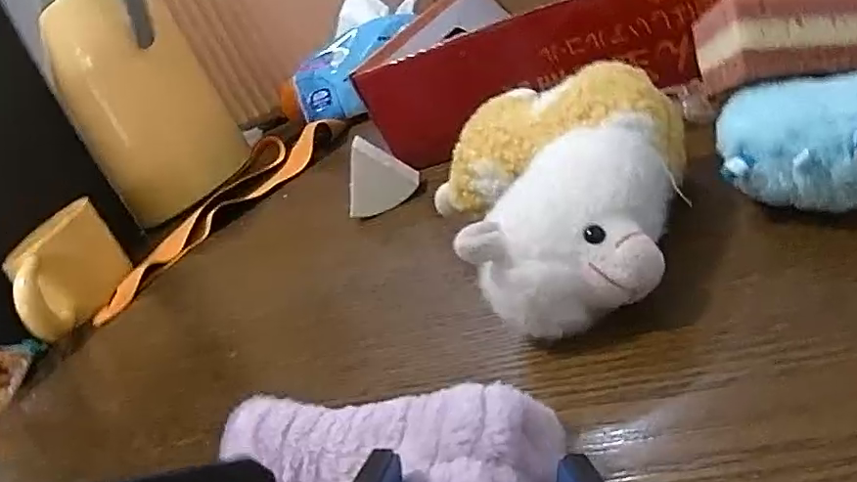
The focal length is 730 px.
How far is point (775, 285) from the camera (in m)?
0.21
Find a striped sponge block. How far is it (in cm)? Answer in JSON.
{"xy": [831, 29], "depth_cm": 22.8}
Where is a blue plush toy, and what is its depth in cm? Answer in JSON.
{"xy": [835, 142], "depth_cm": 20.4}
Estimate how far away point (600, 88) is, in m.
0.26
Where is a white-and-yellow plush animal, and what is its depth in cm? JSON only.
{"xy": [566, 220], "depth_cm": 21.8}
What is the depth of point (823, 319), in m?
0.19
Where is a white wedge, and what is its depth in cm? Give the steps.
Location: (381, 181)
Edge pixels: (350, 177), (420, 179)
Size in the image = sqrt((420 - 350)^2 + (179 - 177)^2) = 70 px
Actual size: about 3.9 cm
Depth = focal length * actual size / size in the image = 730 * 3.9 / 70 = 40.7 cm
